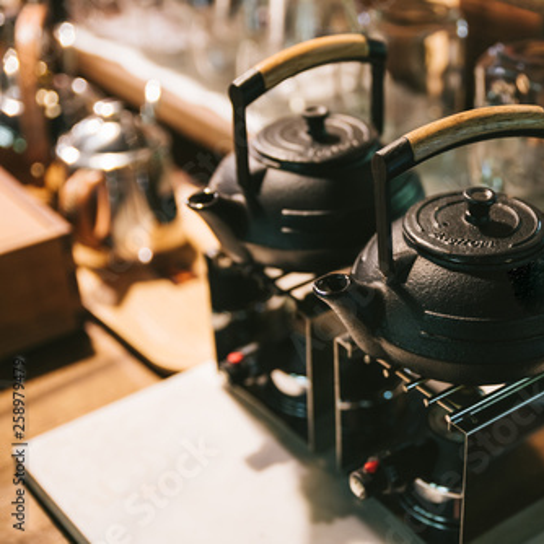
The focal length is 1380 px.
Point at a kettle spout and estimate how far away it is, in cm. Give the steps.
Pixel: (350, 307)
Opposite edges: (328, 274), (378, 350)
Apparent size = sqrt((378 - 328)**2 + (350 - 274)**2) = 91 px
Actual size ~ 5.9 cm
Depth = focal length * actual size / apparent size = 1380 * 5.9 / 91 = 89.5 cm
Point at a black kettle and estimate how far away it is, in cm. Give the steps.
Pixel: (471, 266)
Opposite edges: (432, 377), (526, 106)
Apparent size = sqrt((526 - 432)**2 + (377 - 106)**2) = 287 px
Actual size ~ 18.2 cm
Depth = focal length * actual size / apparent size = 1380 * 18.2 / 287 = 87.5 cm
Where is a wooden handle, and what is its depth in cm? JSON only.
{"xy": [466, 136], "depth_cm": 87.8}
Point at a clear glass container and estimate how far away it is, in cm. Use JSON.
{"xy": [543, 88], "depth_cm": 124.4}
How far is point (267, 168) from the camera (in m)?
0.997
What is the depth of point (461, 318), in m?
0.861
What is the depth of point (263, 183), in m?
0.990
